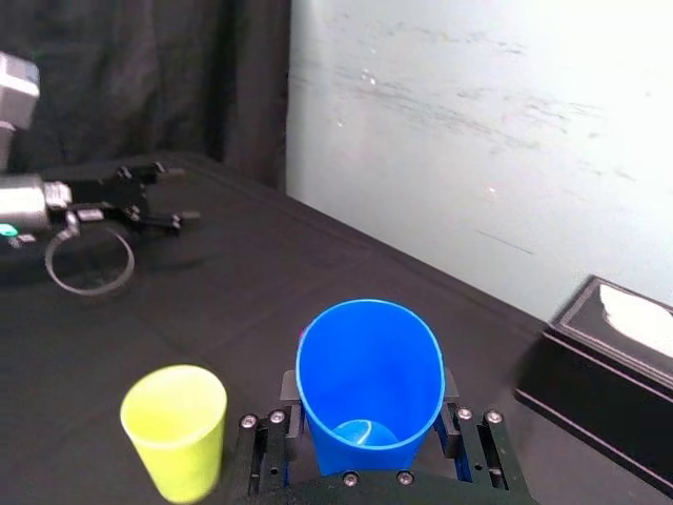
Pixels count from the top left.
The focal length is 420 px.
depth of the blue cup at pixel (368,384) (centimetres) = 19.5
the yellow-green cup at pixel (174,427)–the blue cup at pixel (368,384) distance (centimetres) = 18.4
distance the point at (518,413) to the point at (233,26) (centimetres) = 89.0
